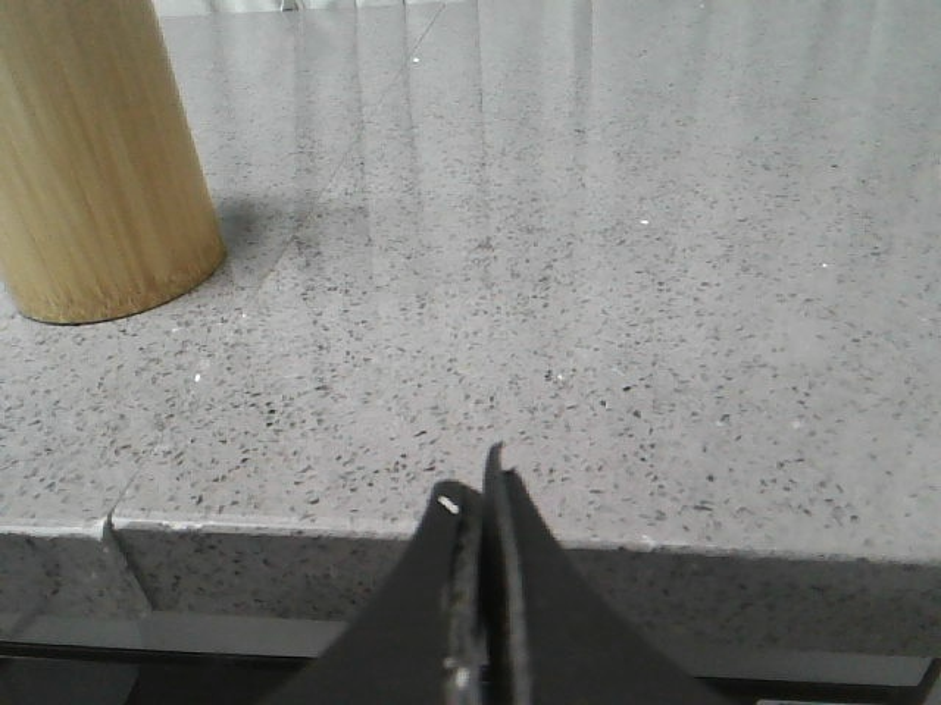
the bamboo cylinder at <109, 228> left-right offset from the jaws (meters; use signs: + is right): -0.125
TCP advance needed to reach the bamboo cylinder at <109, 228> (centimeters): 14.5
